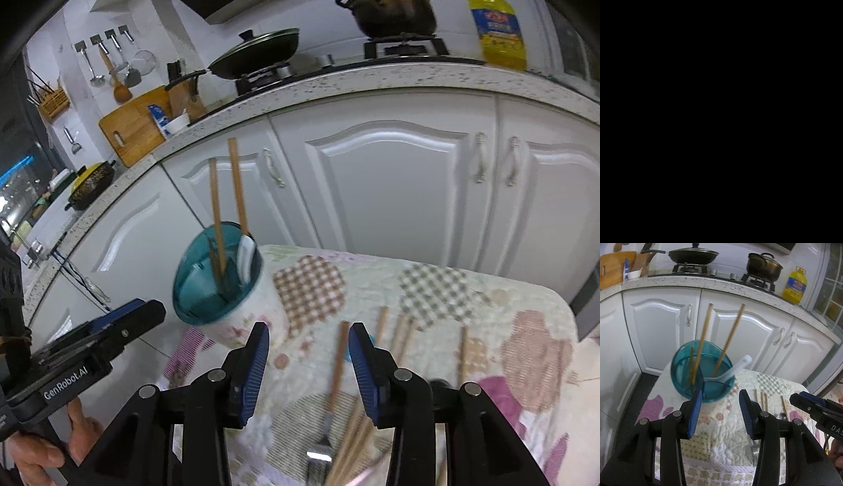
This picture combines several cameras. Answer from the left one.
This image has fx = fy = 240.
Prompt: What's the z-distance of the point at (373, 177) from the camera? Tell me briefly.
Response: Roughly 46.5 centimeters.

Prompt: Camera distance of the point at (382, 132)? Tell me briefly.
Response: Close to 38.7 centimeters.

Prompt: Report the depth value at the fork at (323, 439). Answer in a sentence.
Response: That's 18.3 centimeters.

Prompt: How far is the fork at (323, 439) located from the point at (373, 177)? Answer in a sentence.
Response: The distance is about 45.7 centimeters.

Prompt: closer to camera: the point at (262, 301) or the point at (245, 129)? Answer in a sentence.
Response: It looks like the point at (262, 301) is nearer.

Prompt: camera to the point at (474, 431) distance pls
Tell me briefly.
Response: Around 3.8 centimeters.

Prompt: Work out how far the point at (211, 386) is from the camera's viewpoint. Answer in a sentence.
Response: It's about 6.7 centimeters away.

